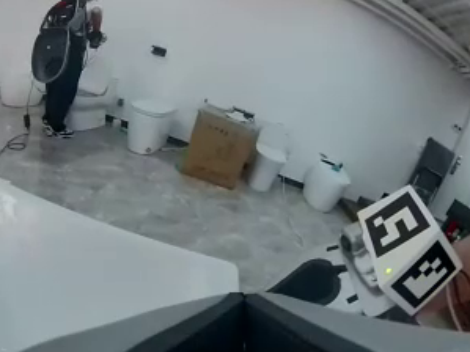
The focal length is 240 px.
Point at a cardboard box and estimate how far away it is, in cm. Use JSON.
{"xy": [222, 143], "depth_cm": 219.3}
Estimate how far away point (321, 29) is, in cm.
254.0
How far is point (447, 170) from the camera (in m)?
3.047
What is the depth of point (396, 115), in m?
2.938
